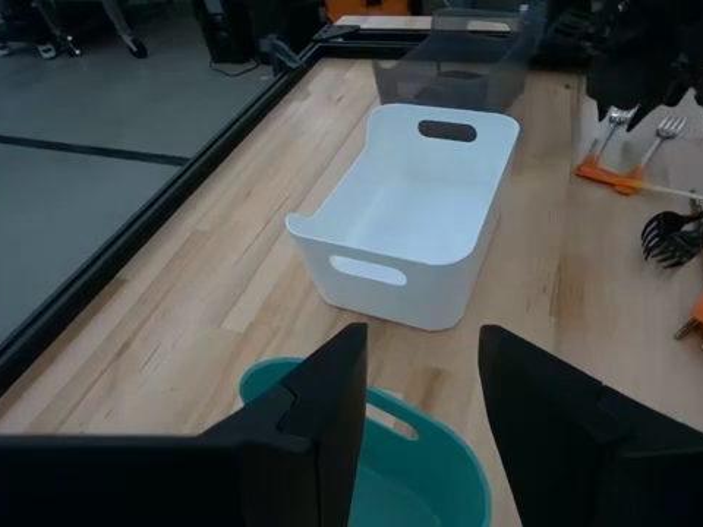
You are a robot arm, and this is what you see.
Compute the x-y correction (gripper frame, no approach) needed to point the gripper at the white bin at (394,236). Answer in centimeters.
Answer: left 0.4 / down 6.6
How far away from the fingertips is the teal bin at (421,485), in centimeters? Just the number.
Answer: 18.3
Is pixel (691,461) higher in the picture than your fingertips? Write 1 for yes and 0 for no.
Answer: 0
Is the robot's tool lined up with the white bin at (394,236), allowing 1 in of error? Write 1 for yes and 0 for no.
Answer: 0
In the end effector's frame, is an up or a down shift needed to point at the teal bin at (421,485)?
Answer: down
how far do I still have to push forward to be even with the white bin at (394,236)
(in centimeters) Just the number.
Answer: 32.4
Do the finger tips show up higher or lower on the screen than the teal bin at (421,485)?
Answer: higher
